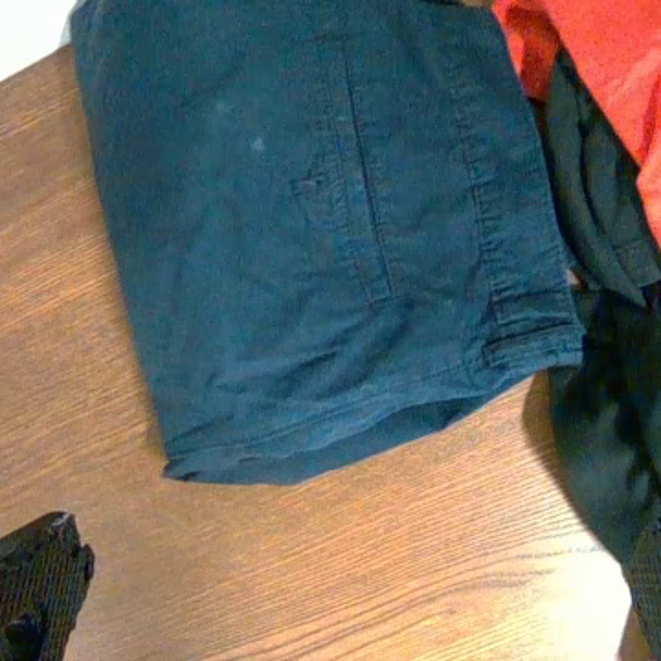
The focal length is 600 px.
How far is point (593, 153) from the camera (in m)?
0.319
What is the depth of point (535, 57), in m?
0.342
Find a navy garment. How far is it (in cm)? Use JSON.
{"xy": [320, 168], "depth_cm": 31.2}
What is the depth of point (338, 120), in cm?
31.5
